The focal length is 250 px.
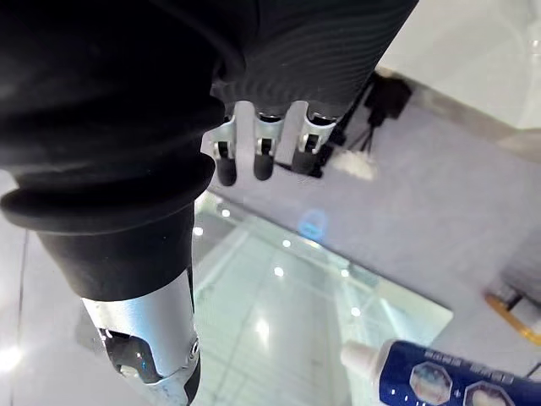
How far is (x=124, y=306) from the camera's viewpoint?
2.54 inches

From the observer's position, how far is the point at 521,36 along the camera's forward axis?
10.60 inches

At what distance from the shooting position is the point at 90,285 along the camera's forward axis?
2.40 inches

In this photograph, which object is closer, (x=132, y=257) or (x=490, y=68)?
(x=132, y=257)

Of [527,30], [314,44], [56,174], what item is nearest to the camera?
[56,174]

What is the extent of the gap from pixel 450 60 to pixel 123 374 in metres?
0.429

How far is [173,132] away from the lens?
5.3cm

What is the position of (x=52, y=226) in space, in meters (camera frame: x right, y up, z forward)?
(-0.041, -0.003, 0.050)

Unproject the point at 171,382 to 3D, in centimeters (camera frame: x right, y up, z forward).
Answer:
(-2.8, -5.2, 7.9)

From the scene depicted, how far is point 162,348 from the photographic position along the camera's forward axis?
75 millimetres

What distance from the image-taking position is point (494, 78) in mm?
305

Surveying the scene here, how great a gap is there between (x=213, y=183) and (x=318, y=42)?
597mm

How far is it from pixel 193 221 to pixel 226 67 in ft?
0.137

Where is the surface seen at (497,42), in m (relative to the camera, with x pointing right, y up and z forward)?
(0.273, 0.197, 0.288)

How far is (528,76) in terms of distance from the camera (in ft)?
0.922

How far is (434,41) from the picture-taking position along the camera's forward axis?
1.008ft

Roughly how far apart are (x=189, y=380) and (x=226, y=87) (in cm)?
9.7

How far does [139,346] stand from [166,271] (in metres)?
0.022

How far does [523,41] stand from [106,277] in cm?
43.7

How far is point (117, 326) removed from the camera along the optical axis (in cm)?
6.6

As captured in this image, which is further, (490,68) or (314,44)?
(490,68)

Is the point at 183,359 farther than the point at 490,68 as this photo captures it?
No

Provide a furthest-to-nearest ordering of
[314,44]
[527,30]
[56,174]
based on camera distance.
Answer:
[527,30] → [314,44] → [56,174]
